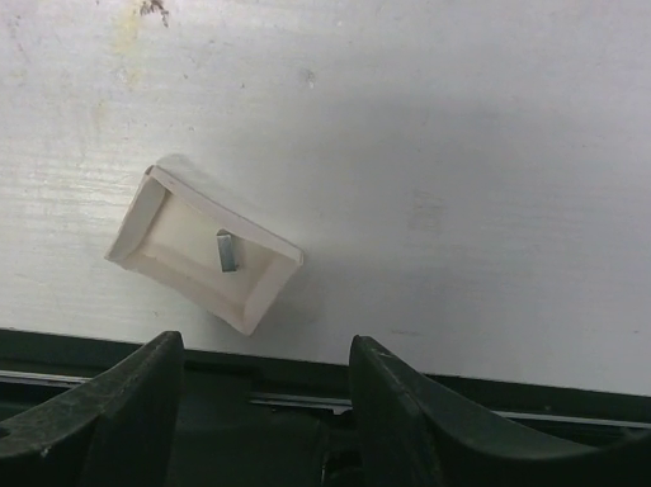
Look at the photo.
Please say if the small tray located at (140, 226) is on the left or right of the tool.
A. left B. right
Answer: A
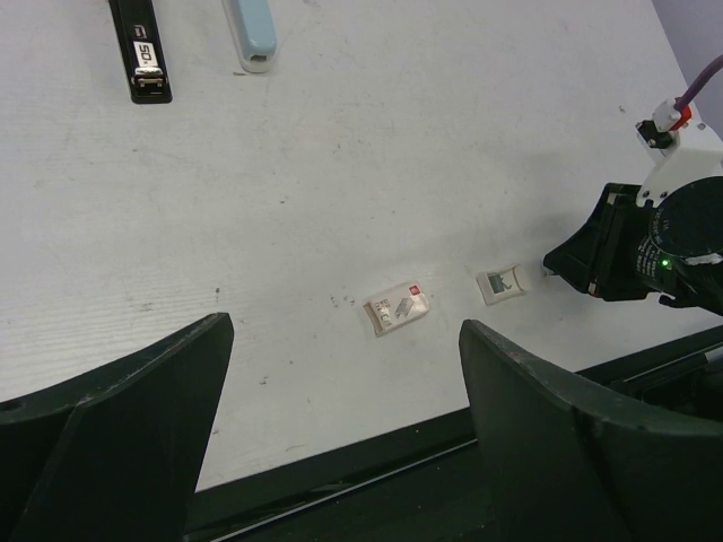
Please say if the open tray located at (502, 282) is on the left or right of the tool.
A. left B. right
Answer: B
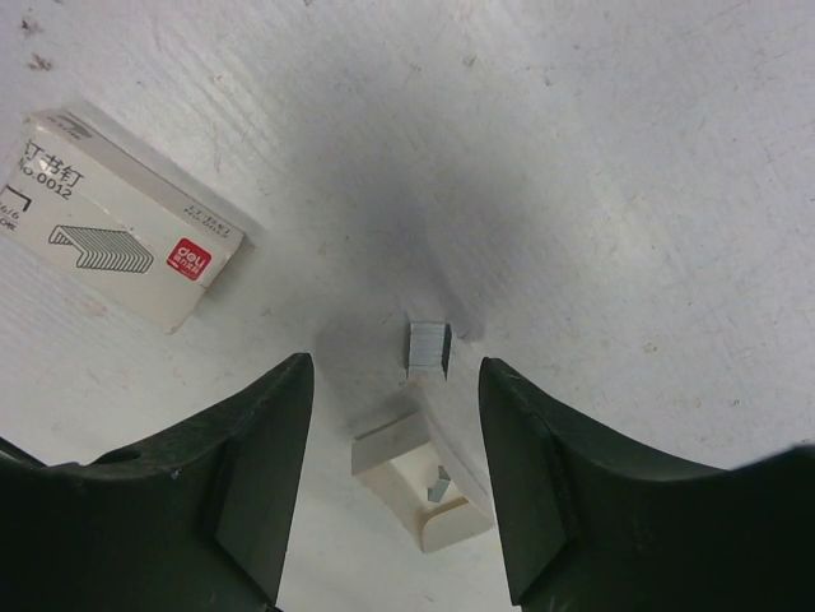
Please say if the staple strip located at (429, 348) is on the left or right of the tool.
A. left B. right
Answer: B
